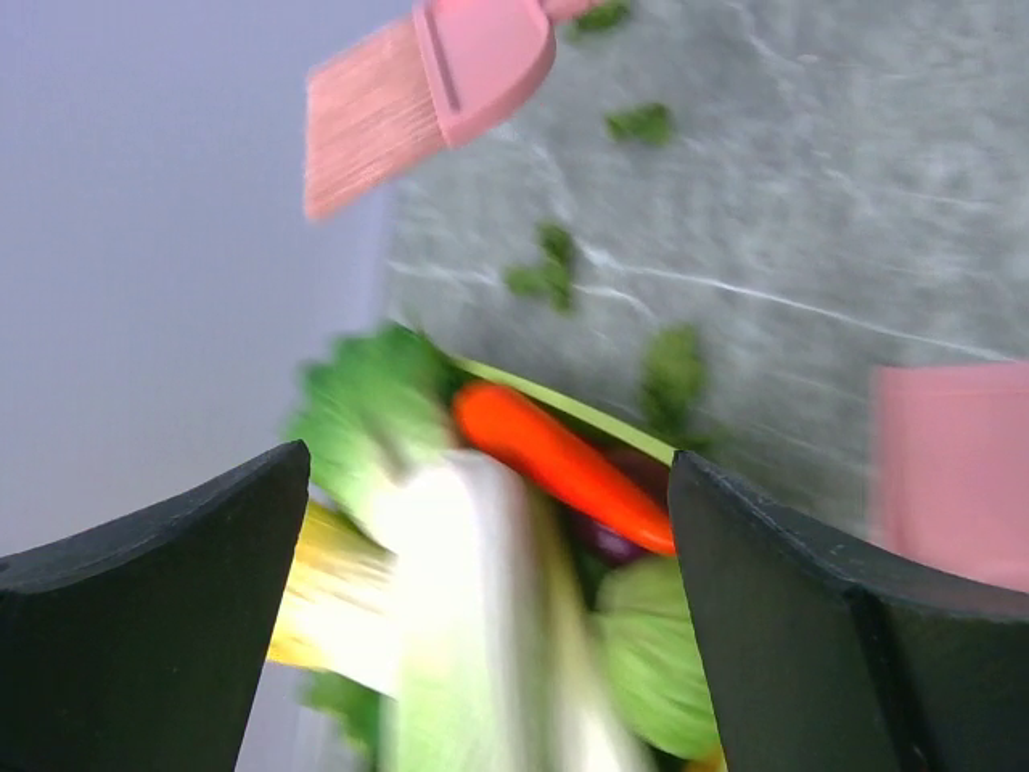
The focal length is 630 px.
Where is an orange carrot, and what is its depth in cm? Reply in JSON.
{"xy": [502, 422], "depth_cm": 37.5}
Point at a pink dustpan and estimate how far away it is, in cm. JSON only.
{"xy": [952, 486], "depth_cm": 30.4}
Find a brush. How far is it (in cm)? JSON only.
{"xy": [423, 87], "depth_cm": 24.6}
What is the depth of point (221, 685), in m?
0.11
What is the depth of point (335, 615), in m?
0.38
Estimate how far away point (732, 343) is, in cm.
39.7
